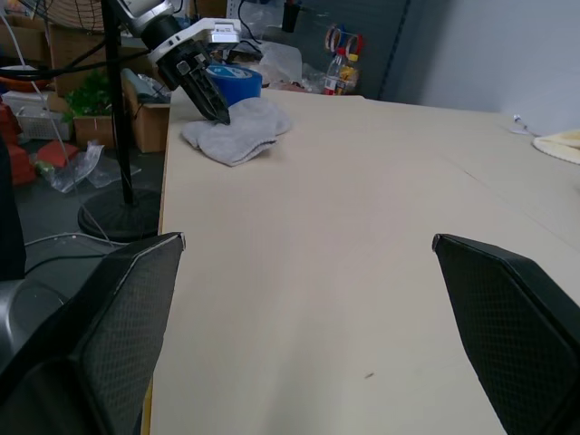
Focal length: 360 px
How far off is point (177,411) from the socks seen at (238,132)? Use m. ~0.333 m.
Tell me how far into the scene the socks seen at (238,132) sits, measured from the camera. Use m. ~0.434 m.
How far is point (503,329) located from point (250,399)? Use m. ~0.134 m.
What's the depth of point (164,172) in this frame? Use m. ~0.363 m.
Please tell me the depth of point (503,329) as seen from the camera. Use m. ~0.071 m.
I need to know if point (257,90) is closer than 0.2 m to the camera. Nope.
Nearer to camera: point (177,411), or point (308,312)? Point (177,411).
Depth of point (250,399) from the viewer? Use m. ~0.171 m.
